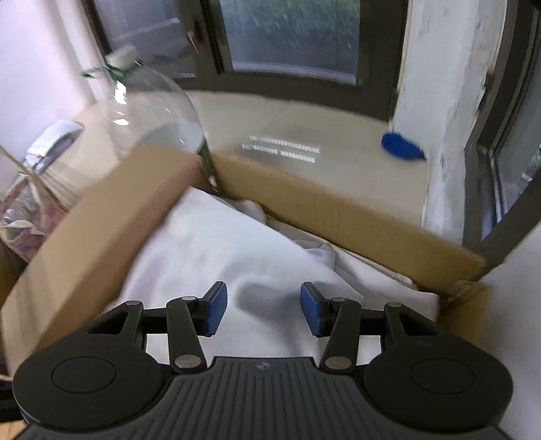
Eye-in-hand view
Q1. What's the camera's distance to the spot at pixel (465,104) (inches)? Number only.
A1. 14.8

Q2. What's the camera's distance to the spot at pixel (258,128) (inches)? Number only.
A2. 26.5

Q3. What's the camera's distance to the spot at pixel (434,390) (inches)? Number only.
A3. 1.6

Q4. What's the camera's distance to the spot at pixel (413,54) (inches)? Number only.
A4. 15.9

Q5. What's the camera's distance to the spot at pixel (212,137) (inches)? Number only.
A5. 26.6

